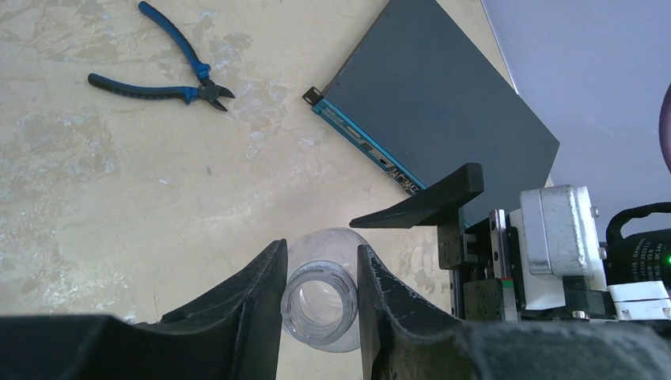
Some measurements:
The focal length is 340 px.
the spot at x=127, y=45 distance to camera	0.40 m
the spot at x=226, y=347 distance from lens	0.07 m
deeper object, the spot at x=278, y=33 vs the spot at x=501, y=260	the spot at x=278, y=33
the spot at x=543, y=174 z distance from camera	0.66 m
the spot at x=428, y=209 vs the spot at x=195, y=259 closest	the spot at x=428, y=209
